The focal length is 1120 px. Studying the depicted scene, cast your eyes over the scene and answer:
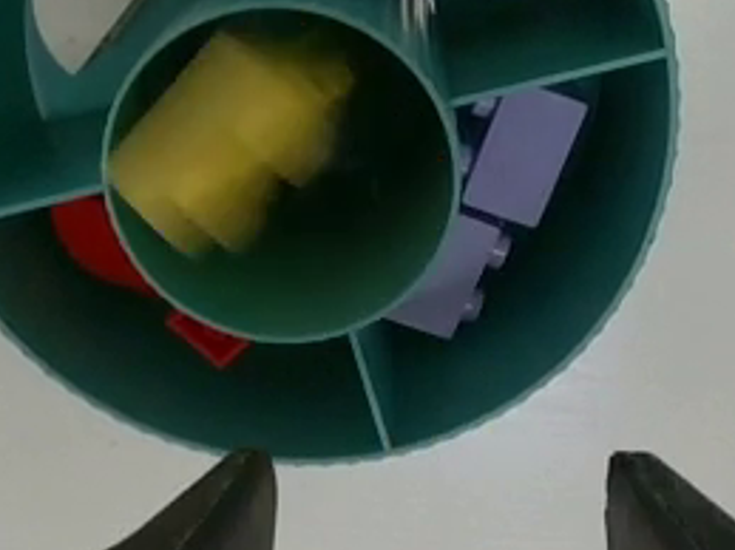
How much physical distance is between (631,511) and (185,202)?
111 millimetres

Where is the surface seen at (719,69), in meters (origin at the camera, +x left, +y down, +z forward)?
(-0.097, -0.057, 0.304)

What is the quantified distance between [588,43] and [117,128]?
3.64 inches

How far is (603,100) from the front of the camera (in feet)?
0.83

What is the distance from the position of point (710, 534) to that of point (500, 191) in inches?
6.13

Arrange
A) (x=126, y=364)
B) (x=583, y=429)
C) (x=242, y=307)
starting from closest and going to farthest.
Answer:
(x=242, y=307) < (x=126, y=364) < (x=583, y=429)

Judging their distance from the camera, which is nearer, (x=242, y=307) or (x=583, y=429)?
(x=242, y=307)

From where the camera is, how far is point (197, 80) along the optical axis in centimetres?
20.6

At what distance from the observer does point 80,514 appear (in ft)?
1.21

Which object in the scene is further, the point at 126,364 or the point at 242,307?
the point at 126,364

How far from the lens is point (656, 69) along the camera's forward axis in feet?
0.71

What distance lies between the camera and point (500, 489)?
362 mm

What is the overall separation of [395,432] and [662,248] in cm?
12.0

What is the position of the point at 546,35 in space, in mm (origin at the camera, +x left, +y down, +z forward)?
(-38, -51, 236)

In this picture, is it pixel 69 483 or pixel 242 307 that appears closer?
pixel 242 307

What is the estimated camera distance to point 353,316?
20.7cm

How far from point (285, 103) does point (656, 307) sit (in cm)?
16.6

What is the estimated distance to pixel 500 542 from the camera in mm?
370

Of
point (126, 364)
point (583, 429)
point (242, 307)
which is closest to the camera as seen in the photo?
point (242, 307)

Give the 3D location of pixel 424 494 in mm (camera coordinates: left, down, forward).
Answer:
(-19, 72, 363)

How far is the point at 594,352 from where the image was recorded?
1.118ft

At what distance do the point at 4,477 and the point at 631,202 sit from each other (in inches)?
9.08

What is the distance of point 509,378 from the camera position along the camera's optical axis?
0.803 feet
